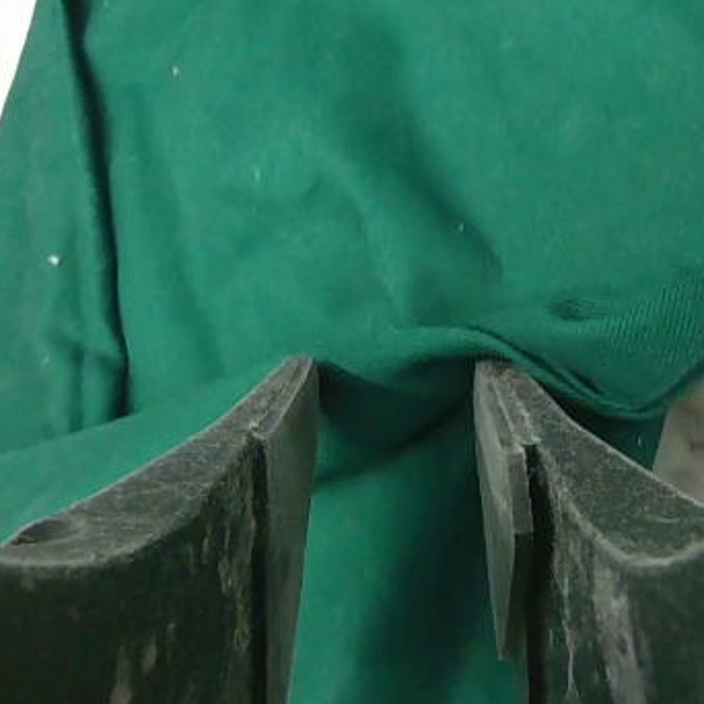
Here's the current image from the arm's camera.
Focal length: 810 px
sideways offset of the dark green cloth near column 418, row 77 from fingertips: Right 0.2 inches
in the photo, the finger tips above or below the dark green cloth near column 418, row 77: Below
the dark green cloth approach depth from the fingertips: 2.8 inches
